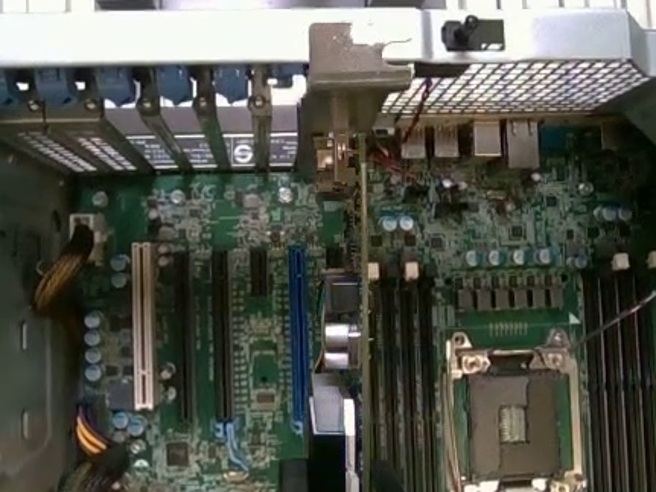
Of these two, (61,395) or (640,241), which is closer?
(61,395)

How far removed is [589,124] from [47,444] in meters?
0.324

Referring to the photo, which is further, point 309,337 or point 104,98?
point 309,337

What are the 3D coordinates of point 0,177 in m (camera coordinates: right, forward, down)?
(-0.134, 0.235, -0.028)

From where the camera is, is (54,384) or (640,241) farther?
(640,241)

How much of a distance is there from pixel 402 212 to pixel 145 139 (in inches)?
5.84

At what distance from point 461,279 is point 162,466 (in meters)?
0.191

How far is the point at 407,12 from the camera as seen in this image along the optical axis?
18.4 centimetres

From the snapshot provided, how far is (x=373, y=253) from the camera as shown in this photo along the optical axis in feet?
1.091

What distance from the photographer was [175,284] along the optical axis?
318 millimetres

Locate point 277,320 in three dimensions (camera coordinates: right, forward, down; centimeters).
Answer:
(-2.8, 32.4, 4.0)

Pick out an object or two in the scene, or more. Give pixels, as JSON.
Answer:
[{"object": "silver bracket", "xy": [350, 58]}]

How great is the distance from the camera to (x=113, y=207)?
32.0 cm

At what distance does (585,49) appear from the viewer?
190mm

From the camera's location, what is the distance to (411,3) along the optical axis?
0.338m

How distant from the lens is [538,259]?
337mm

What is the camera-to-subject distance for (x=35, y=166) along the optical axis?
27.1 cm
